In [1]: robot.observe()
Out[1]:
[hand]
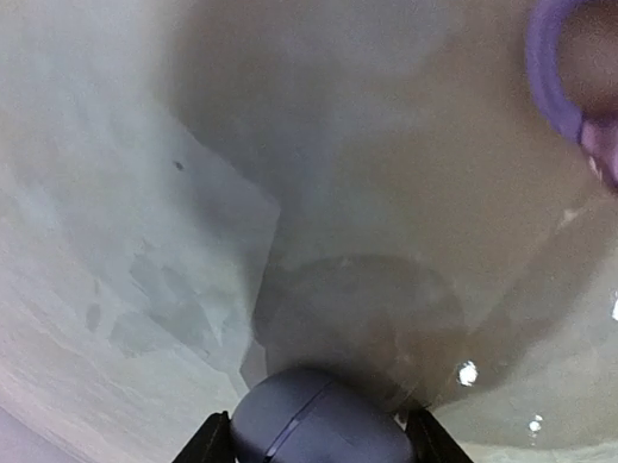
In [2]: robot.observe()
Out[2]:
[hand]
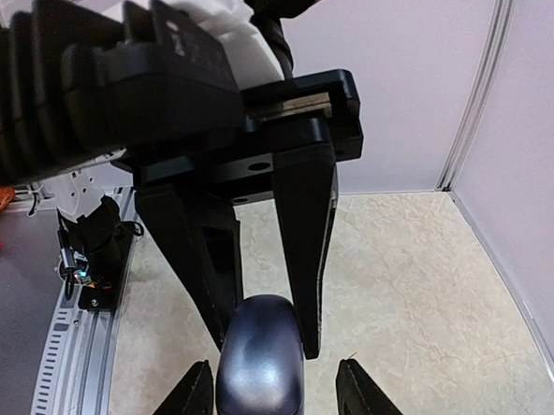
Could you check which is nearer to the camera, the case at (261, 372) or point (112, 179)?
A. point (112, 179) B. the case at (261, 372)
B
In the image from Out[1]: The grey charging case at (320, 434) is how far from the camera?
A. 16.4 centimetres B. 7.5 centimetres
B
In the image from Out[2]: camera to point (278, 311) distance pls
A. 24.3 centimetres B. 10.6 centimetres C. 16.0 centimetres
B
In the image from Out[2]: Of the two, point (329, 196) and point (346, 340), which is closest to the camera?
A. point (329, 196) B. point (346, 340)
A
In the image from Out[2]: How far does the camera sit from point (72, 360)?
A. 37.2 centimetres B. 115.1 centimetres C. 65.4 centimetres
A
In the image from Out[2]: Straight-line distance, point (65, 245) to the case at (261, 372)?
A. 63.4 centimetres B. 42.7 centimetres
B
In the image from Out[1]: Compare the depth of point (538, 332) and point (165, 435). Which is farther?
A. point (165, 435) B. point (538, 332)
A
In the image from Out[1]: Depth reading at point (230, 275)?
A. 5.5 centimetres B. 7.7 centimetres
B
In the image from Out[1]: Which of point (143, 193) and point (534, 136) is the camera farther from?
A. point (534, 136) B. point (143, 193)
B
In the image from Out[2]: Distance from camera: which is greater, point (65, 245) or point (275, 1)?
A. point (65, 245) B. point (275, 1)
A
